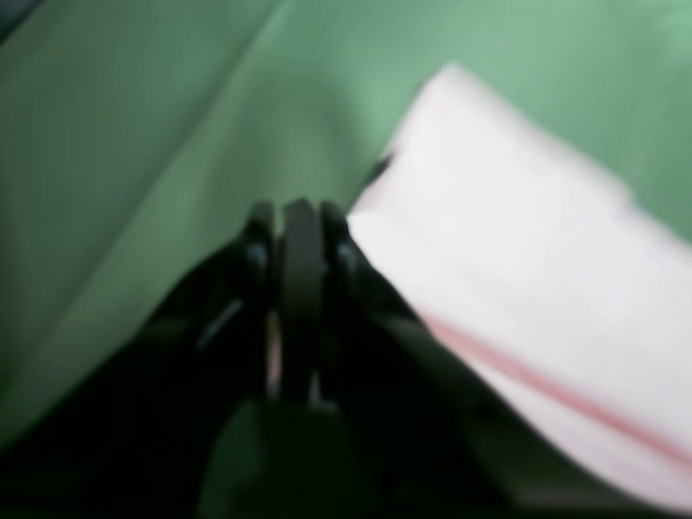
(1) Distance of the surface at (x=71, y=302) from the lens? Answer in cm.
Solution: 20.5
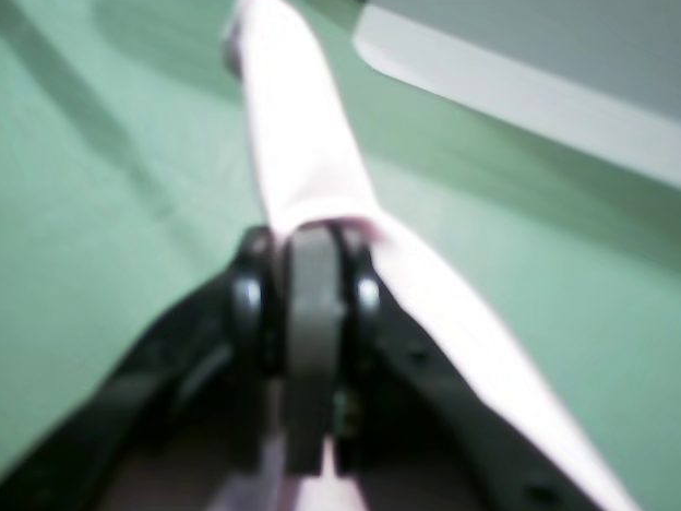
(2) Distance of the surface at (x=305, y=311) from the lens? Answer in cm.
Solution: 9.6
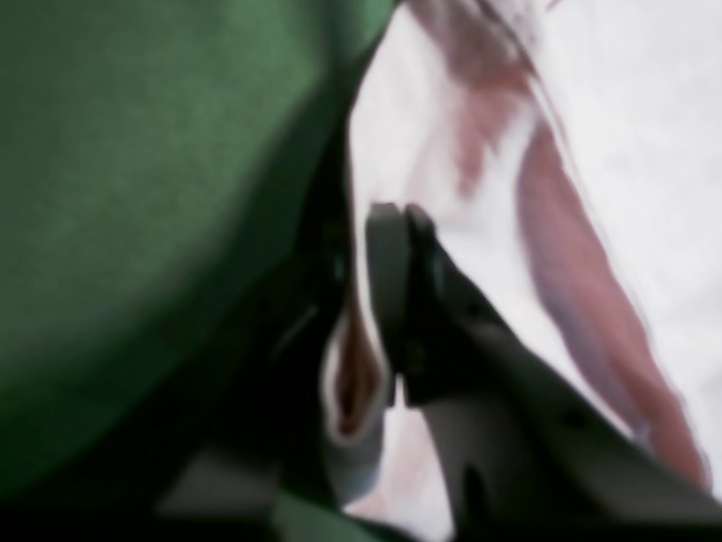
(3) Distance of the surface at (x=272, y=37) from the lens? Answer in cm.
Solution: 9.2
